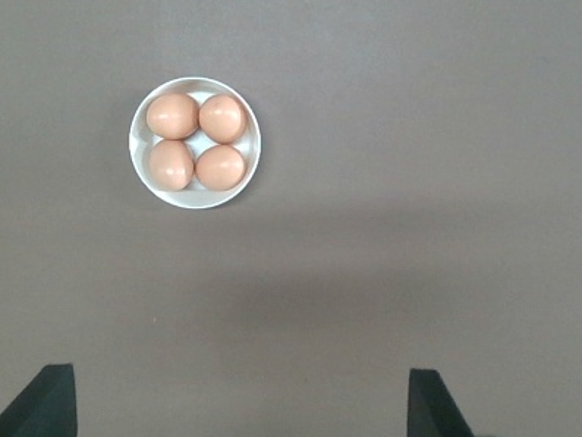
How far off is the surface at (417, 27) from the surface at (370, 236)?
About 21.0 cm, straight-line.
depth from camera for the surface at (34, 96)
54.7 cm from the camera.
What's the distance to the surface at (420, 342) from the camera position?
Around 59.6 cm.
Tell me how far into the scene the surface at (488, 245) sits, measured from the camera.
It's about 57.5 cm away.
